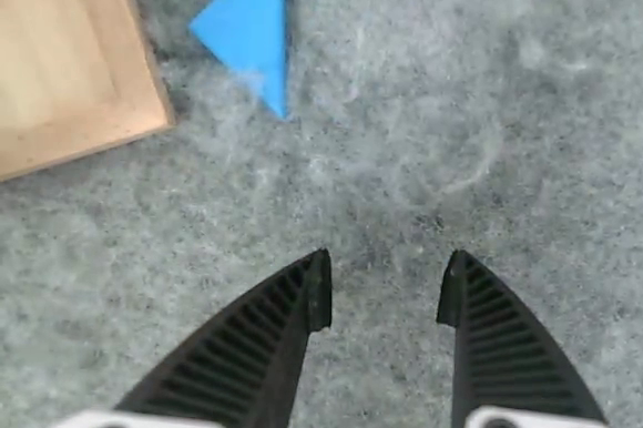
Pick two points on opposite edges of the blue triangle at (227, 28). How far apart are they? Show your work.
Real size ≈ 2.5 cm
Endpoints: (190, 28), (285, 28)
Size in pixels = 285 − 190 = 95 px
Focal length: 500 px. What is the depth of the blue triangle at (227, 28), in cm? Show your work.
Depth = focal length × real size / size in pixels = 500 × 2.5 / 95 = 13.2 cm
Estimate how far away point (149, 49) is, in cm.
13.5
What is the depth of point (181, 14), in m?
0.138
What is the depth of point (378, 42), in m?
0.144
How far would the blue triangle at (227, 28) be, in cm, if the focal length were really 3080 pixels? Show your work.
Depth = focal length × real size / size in pixels = 3080 × 2.5 / 95 = 81.1 cm
